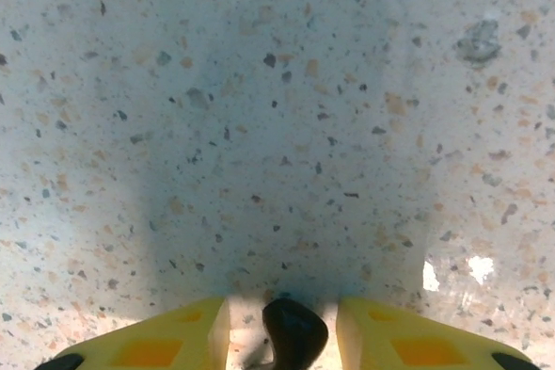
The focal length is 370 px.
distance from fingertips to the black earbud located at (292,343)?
0.014 metres
